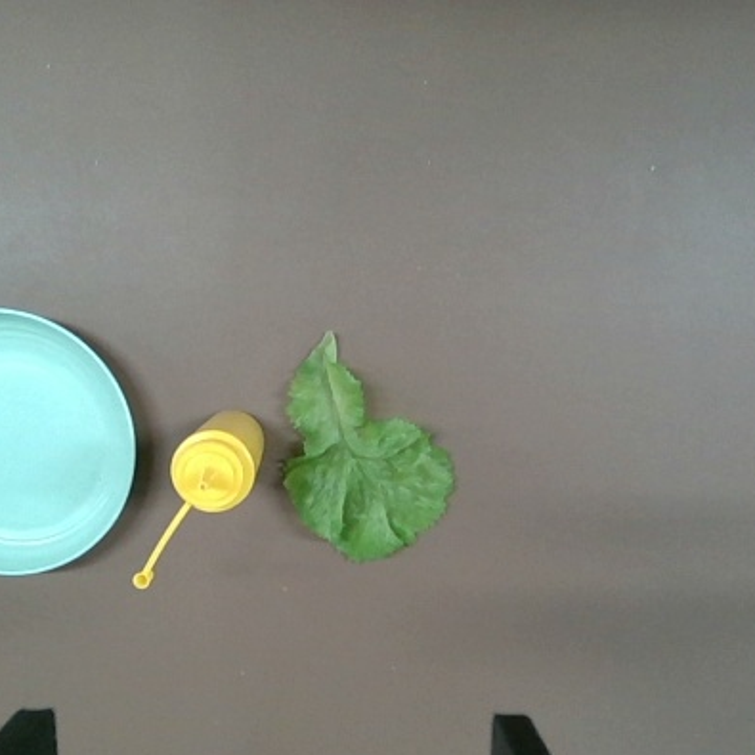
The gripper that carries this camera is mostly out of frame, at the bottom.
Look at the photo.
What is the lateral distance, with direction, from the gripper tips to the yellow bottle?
4.9 cm left

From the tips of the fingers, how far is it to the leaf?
39.4 cm

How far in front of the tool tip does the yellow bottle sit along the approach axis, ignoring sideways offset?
25.1 cm

